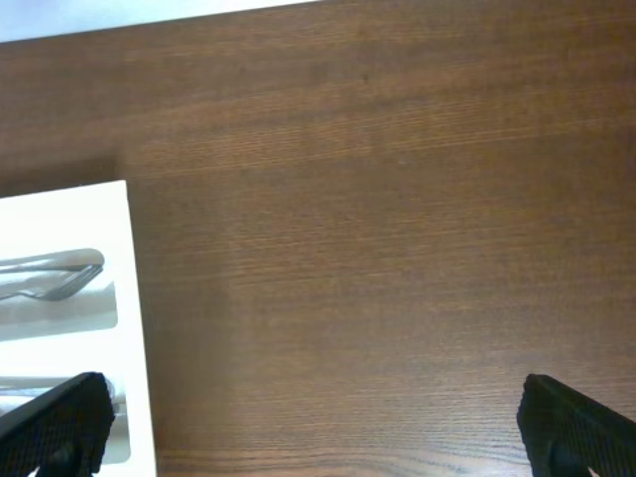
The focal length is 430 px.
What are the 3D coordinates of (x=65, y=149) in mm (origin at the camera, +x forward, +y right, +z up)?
(396, -237, 84)

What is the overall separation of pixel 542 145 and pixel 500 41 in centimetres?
10.1

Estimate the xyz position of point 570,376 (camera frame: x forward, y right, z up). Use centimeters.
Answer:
(35.6, 20.8, -11.4)

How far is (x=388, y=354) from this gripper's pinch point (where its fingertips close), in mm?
284

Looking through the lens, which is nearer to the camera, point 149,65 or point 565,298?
point 565,298

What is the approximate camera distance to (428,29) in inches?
15.28

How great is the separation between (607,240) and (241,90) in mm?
344

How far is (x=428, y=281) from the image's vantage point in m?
0.368

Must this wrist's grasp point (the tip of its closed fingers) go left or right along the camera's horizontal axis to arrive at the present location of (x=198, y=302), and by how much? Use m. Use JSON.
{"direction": "left", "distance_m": 0.104}

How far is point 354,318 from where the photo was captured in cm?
36.9

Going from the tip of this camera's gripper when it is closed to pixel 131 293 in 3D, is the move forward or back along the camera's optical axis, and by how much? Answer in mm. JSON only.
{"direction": "forward", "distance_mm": 237}

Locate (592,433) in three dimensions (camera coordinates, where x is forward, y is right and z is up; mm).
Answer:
(71, 45, -32)

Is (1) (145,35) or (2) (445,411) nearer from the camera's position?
(2) (445,411)

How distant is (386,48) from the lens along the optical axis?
38.9cm

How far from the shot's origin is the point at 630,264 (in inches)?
14.22

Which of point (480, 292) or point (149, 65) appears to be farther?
point (149, 65)

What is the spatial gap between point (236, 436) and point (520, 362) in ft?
0.809

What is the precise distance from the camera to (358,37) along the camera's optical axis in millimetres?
391

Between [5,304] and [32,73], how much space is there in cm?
22.0

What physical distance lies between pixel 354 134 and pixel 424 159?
0.066 metres

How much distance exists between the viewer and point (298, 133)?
1.266 ft

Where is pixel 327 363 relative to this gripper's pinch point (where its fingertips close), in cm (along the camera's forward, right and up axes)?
(27.2, 1.0, -7.2)

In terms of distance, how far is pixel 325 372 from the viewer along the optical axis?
14.42 inches

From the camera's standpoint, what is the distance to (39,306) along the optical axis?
37.9 cm

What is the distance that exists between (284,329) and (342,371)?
0.061m
